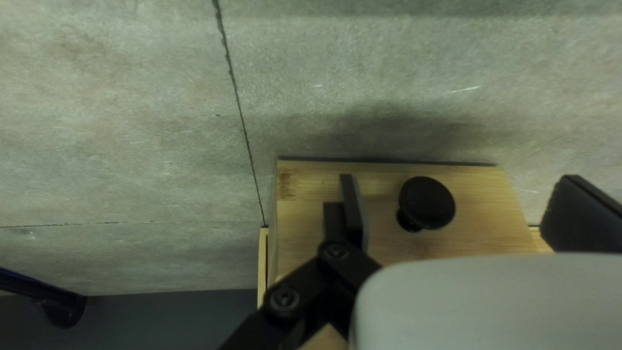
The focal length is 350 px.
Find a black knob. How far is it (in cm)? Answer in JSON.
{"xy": [426, 212], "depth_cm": 17.8}
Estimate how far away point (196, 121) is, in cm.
17.9
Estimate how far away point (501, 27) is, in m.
0.139
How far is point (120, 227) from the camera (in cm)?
30.3
